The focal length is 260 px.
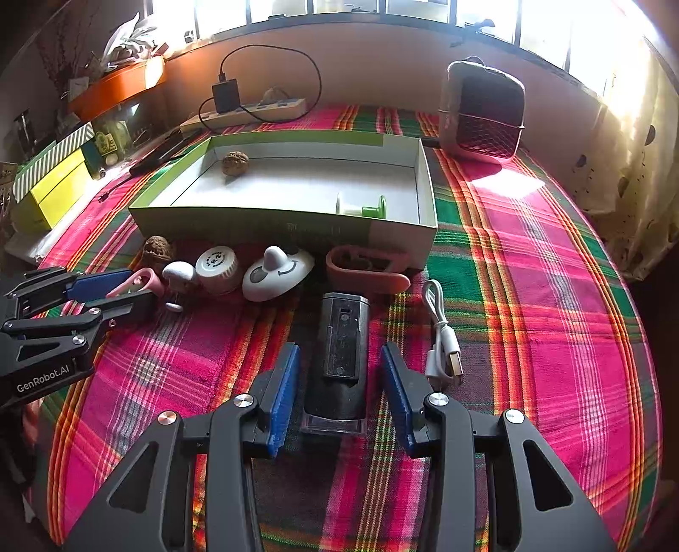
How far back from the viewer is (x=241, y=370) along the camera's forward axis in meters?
0.12

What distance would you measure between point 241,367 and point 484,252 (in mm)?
180

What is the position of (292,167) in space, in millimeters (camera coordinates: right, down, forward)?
(-47, -120, 248)

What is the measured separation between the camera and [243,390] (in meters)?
0.12

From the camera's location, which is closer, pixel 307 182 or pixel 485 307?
pixel 485 307

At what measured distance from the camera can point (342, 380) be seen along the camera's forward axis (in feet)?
0.33

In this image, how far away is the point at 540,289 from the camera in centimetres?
15.0

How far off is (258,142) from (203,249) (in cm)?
15.2

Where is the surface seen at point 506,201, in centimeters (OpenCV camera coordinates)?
(17.6, -8.7, 22.2)

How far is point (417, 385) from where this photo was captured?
0.09 m

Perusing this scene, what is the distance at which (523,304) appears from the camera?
0.14 metres

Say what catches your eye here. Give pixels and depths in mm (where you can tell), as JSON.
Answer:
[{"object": "salmon holder", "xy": [365, 272], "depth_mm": 139}, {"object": "small heater", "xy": [482, 115], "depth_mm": 223}, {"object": "white USB cable", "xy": [441, 336]}]

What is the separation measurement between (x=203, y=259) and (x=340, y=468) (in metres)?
0.14

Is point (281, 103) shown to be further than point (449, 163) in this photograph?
Yes

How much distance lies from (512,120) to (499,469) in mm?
348

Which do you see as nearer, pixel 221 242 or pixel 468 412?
pixel 468 412

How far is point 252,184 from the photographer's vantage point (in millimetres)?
231

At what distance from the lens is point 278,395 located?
8.2cm
